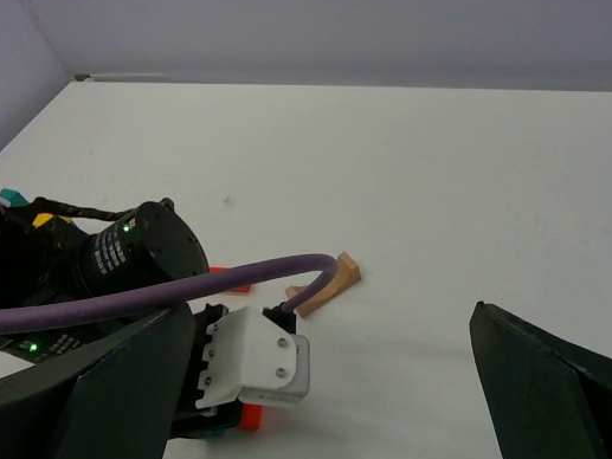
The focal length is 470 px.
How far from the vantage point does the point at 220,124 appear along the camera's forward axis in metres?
0.73

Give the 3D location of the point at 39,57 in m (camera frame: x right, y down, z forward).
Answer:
(-0.509, -0.329, 0.923)

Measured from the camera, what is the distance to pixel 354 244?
0.51 m

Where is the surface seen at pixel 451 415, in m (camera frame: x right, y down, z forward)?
(0.120, 0.154, 0.373)

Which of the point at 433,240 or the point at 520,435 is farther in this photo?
the point at 433,240

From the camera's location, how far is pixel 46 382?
0.08 metres

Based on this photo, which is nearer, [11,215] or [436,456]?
[11,215]

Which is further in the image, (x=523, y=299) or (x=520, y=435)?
(x=523, y=299)

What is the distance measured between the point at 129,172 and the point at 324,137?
0.961ft

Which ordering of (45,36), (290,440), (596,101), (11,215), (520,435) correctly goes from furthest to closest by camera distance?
(45,36) → (596,101) → (290,440) → (11,215) → (520,435)

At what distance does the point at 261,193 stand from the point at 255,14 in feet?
1.06

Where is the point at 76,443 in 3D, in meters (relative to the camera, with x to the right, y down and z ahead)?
(-0.042, 0.039, 0.084)

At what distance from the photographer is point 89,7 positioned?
2.774ft

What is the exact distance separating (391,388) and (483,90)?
0.44 m

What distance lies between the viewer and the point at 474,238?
48.1 cm

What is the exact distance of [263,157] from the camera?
2.133 ft

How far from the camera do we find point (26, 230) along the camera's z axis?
25.5cm

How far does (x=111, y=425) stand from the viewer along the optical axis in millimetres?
97

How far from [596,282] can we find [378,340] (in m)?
0.21

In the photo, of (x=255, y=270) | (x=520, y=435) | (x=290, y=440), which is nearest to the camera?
(x=520, y=435)

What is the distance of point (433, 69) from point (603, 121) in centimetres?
25.5

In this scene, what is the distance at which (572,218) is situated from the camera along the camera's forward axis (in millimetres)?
469

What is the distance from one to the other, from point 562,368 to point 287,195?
0.51 m
